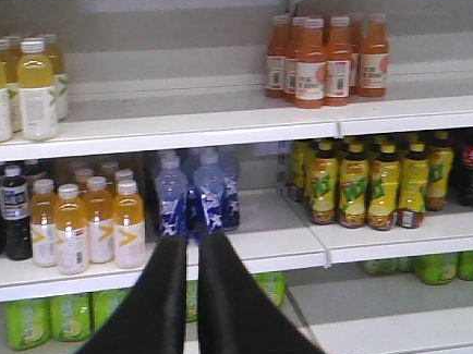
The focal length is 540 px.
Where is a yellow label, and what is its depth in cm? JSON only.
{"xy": [413, 185], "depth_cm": 126.0}
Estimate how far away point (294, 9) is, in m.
1.316
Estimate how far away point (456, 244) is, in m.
1.248
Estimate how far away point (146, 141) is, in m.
1.069
